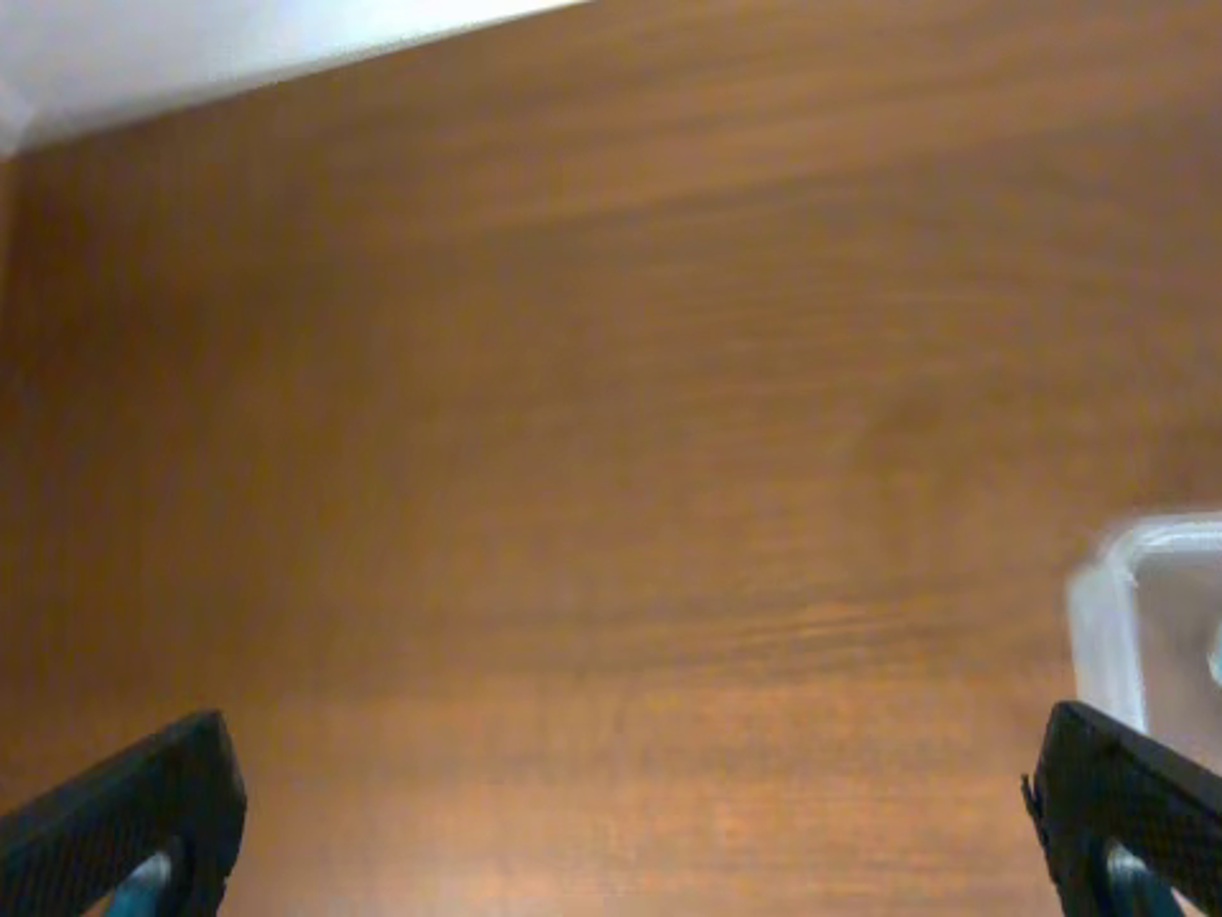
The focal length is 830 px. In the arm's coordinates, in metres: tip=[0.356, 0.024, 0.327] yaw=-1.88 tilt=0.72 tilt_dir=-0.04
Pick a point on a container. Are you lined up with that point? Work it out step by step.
Container: pixel (1190, 571)
Going straight down, the gripper lands at: (797, 679)
Error right in the picture ≈ 0.184 m
Error up in the picture ≈ 0.051 m
Picture right, in the arm's axes = (cos(yaw), sin(yaw)) = (cos(-1.88), sin(-1.88)) = (-0.304, -0.953)
Picture up, in the arm's axes = (-sin(yaw), cos(yaw)) = (0.953, -0.304)
Move = error right × picture right + error up × picture up = 0.184 × (-0.304, -0.953) + 0.051 × (0.953, -0.304) = (-0.007, -0.191) m
Target = tip + move = (0.356, 0.024) + (-0.007, -0.191) = (0.349, -0.167) m
Length of the move = √((-0.007)² + (-0.191)²) = 0.191 m
Lined up (within 0.02 m)? 0.191 ≥ 0.02, so no
